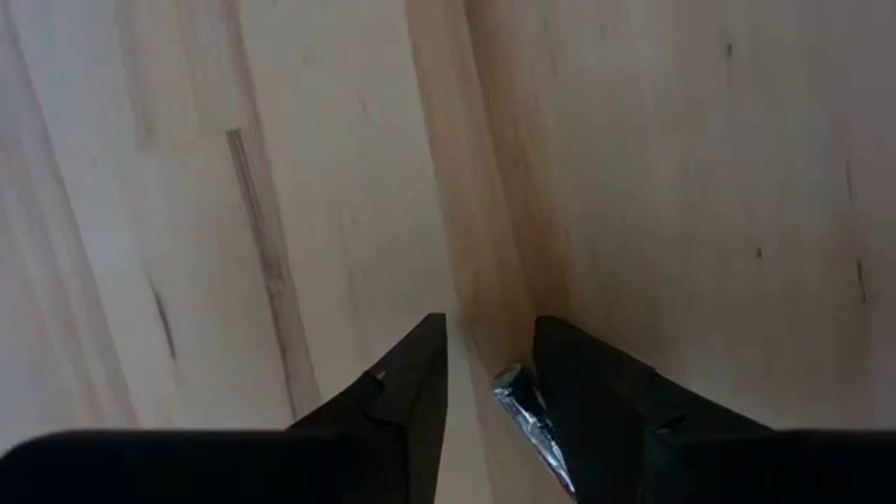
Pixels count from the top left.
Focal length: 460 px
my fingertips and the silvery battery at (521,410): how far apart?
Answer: 1.8 centimeters
